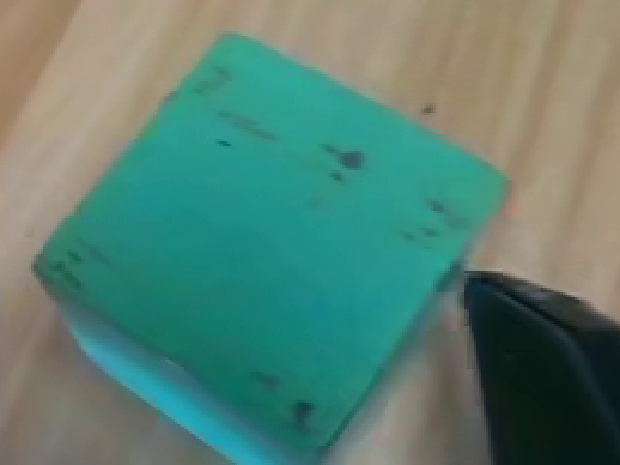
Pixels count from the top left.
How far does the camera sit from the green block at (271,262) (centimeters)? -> about 10.4 cm
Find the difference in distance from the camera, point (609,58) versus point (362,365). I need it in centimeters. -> about 6.5 cm
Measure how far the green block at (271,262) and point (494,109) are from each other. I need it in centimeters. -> about 6.9 cm
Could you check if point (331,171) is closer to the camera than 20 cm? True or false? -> true
